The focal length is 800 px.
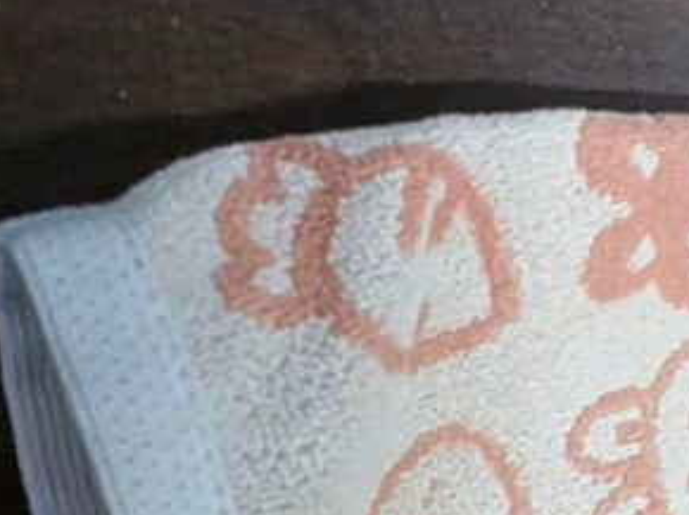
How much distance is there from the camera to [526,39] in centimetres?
16.0

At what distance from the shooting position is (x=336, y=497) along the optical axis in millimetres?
120

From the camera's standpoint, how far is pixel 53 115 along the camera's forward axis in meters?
0.115

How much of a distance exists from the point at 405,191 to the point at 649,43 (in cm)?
9.1

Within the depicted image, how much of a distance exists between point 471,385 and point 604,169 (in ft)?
0.171

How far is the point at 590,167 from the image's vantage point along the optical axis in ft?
0.496

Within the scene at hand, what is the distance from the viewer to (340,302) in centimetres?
12.1

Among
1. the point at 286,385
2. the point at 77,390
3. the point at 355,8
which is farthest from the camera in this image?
the point at 355,8

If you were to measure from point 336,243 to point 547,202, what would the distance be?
0.152 feet

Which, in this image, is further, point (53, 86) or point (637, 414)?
point (637, 414)

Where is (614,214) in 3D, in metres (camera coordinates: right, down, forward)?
(0.054, -0.010, 0.154)

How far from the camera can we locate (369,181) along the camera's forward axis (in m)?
0.125

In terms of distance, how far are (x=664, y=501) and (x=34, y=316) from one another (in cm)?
13.7

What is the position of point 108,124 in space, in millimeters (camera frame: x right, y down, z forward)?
(-36, -21, 119)

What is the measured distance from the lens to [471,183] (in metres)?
0.136

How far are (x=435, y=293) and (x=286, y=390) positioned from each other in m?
0.032

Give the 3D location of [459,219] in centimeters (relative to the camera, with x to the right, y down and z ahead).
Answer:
(1.9, -0.7, 13.4)

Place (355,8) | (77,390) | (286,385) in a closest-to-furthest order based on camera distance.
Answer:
(77,390), (286,385), (355,8)

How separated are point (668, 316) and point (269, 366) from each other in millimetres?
96

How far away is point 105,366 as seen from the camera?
0.096 meters

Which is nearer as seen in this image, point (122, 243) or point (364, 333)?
point (122, 243)

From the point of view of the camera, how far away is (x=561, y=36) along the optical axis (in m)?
0.164
